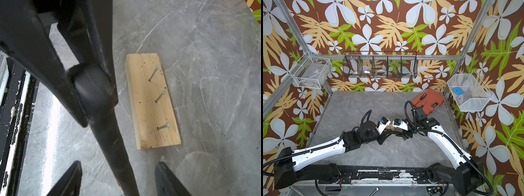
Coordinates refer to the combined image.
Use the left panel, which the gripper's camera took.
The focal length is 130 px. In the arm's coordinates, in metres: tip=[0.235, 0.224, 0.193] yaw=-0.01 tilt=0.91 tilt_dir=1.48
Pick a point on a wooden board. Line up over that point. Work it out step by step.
Wooden board: pixel (152, 106)
Going straight down, the gripper lands at: (116, 167)
Offset right in the picture ≈ 0.085 m
Offset up in the picture ≈ 0.099 m
Picture right, in the arm's axes = (cos(yaw), sin(yaw)) = (cos(-0.01), sin(-0.01)) = (1.000, -0.010)
Picture up, in the arm's axes = (-sin(yaw), cos(yaw)) = (0.010, 1.000)
Move = offset right · picture right + offset up · picture up = 0.085 · (1.000, -0.010) + 0.099 · (0.010, 1.000) = (0.086, 0.098) m
Goal = tip + move = (0.235, 0.224) + (0.086, 0.098) = (0.321, 0.322) m
Length of the move = √(0.086² + 0.098²) = 0.130 m
Already lined up (within 0.02 m)? 0.130 ≥ 0.02, so no
